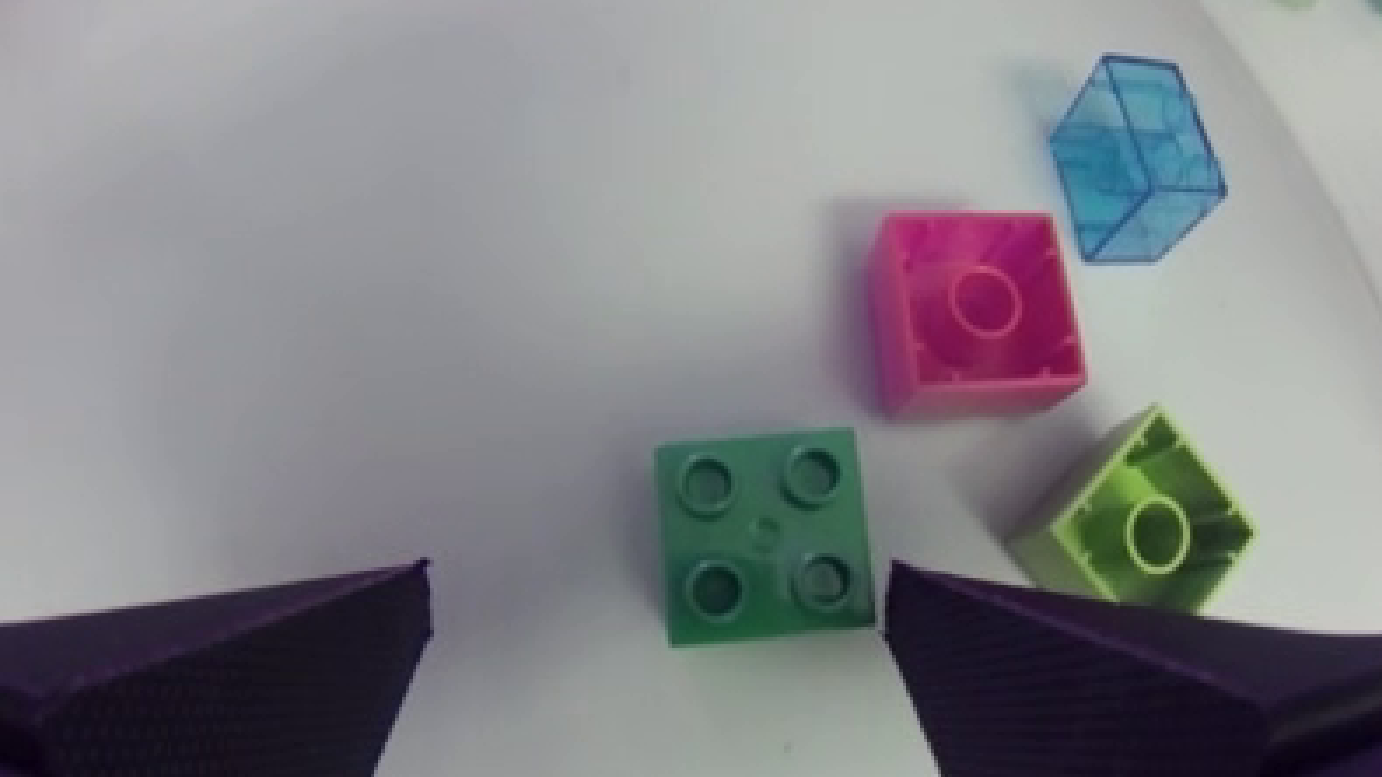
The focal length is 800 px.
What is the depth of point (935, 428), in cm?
14.1
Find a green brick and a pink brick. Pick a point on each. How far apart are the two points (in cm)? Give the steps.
Green brick: pixel (764, 540), depth ≈ 11.8 cm
Pink brick: pixel (974, 334), depth ≈ 12.3 cm
Gap in the image plane ≈ 4.7 cm
Depth gap = 12.3 − 11.8 = 0.5 cm
Distance = √(gap in the image plane² + depth gap²) = √(4.7² + 0.5²) = 4.7 cm
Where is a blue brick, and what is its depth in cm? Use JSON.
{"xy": [1131, 145], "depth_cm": 12.5}
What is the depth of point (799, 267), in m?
0.151
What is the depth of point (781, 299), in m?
0.150
